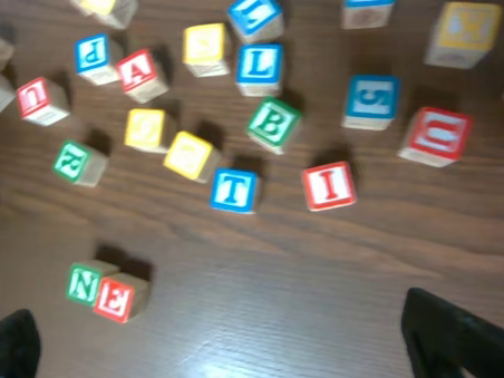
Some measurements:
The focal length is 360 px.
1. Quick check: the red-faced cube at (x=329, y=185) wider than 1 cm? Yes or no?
Yes
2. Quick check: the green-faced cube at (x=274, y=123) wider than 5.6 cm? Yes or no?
No
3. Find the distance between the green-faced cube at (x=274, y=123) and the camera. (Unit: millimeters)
264 mm
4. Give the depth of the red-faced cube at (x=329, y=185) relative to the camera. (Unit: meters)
0.250 m
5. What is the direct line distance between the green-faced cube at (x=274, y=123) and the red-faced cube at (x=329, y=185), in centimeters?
6.0 cm
